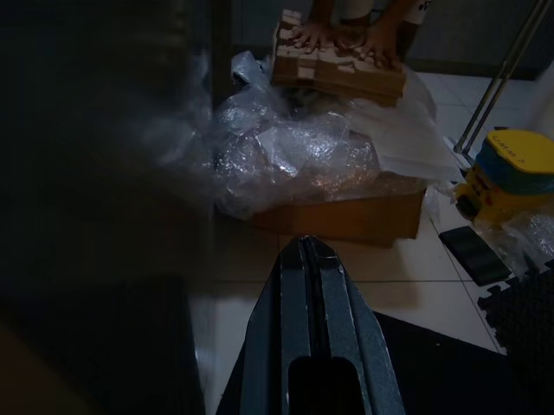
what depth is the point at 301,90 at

84.9 cm

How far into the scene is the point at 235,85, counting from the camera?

89.6 cm

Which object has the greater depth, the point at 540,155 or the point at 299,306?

The point at 540,155

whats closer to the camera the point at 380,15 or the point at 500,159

The point at 380,15

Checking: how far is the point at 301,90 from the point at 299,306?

83.8 cm

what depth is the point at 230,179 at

78.2 cm

